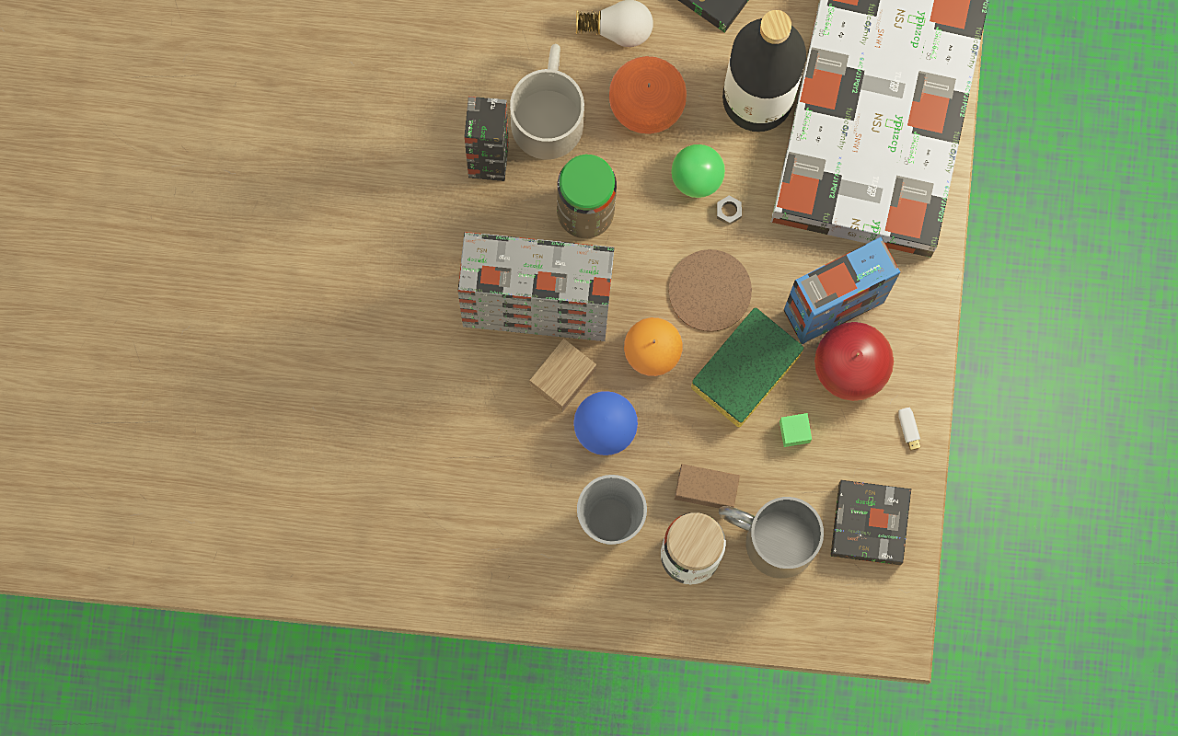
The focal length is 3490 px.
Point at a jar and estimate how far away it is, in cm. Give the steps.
Pixel: (692, 548)
Edge pixels: (665, 535), (719, 561)
Span in pixels = √((719 - 665)² + (561 - 535)²) = 60 px
Actual span ≈ 6.0 cm
Distance from the camera = focal length · actual span / span in pixels = 3490 · 6.0 / 60 = 349.0 cm
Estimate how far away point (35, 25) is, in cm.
372.9
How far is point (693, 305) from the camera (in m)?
3.685
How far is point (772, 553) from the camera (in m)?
3.643
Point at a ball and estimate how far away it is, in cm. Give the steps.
Pixel: (698, 170)
Edge pixels: (679, 152), (716, 189)
Span in pixels = √((716 - 679)² + (189 - 152)²) = 52 px
Actual span ≈ 5.5 cm
Distance from the camera = focal length · actual span / span in pixels = 3490 · 5.5 / 52 = 369.1 cm
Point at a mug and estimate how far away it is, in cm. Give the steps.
Pixel: (547, 111)
Edge pixels: (527, 74), (566, 153)
Span in pixels = √((566 - 527)² + (153 - 74)²) = 88 px
Actual span ≈ 9.3 cm
Distance from the camera = focal length · actual span / span in pixels = 3490 · 9.3 / 88 = 368.8 cm
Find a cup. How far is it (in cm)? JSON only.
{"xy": [611, 509], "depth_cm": 364.9}
